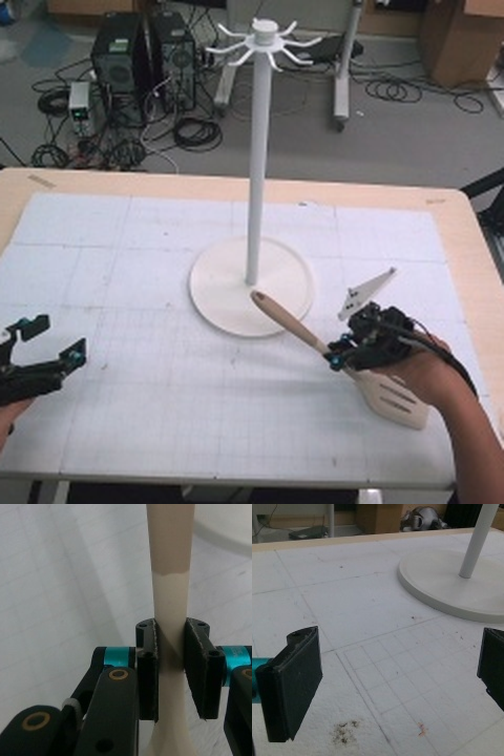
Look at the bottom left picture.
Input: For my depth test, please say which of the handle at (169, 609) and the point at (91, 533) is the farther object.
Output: point at (91, 533)
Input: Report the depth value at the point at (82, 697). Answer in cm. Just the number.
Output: 7.3
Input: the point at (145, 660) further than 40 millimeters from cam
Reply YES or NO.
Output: YES
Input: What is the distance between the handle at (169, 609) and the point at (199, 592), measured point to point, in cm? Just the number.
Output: 6.1
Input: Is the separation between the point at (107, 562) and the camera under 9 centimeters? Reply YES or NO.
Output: NO
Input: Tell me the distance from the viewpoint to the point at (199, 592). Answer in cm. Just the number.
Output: 14.4
